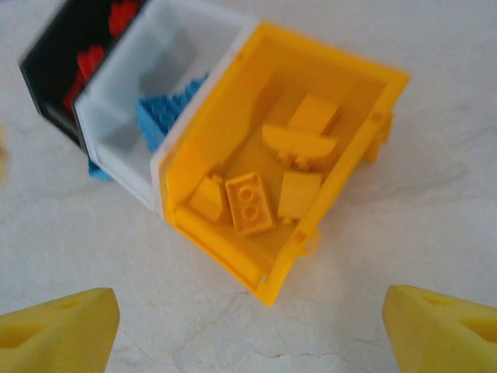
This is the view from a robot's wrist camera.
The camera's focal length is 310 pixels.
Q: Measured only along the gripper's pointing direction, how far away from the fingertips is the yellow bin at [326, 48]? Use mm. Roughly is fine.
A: roughly 167 millimetres
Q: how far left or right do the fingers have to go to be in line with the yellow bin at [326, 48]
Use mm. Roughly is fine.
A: 55 millimetres right
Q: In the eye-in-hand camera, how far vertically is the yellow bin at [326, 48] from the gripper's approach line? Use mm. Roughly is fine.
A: 66 millimetres up
